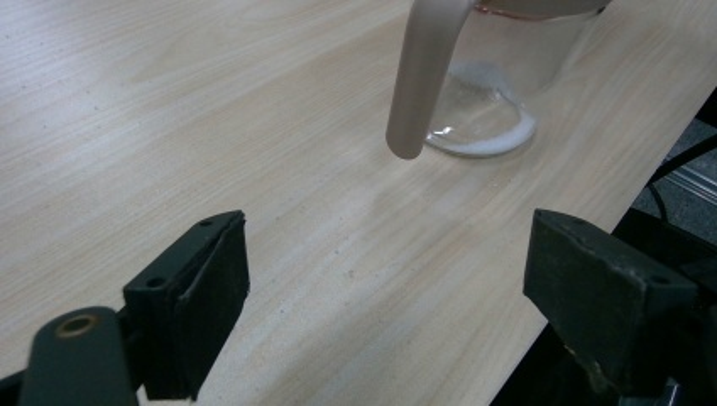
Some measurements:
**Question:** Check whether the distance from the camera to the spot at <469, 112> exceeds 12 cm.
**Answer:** Yes

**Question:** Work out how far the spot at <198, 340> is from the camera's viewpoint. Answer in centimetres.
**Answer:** 6.9 cm

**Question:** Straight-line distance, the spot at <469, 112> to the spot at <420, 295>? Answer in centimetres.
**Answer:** 11.5 cm

